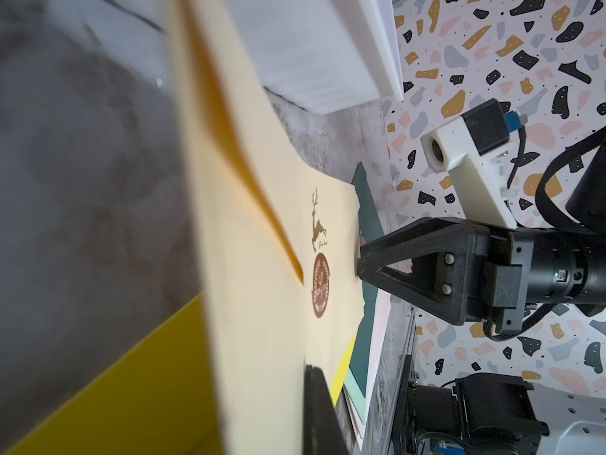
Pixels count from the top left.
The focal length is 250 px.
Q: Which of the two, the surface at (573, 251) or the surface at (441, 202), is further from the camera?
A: The surface at (441, 202).
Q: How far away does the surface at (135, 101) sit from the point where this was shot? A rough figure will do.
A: 8 cm.
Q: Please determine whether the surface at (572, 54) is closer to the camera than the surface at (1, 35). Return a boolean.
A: False
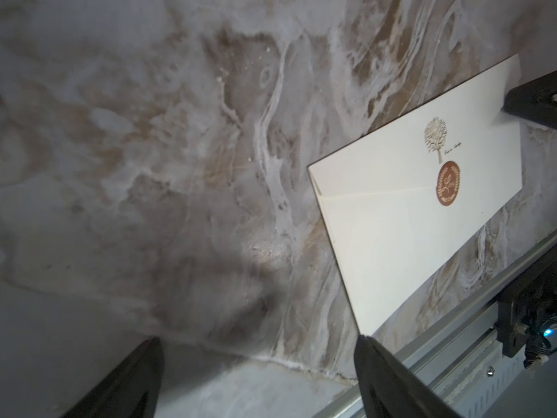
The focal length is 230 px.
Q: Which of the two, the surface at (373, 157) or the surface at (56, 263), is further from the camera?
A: The surface at (373, 157).
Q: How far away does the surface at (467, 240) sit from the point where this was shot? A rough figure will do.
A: 20 cm.
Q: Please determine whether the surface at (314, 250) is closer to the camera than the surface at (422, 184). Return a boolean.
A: True
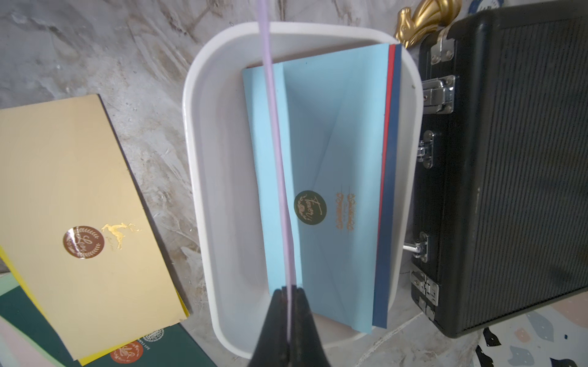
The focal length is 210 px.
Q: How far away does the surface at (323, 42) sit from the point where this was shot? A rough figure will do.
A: 12 cm.
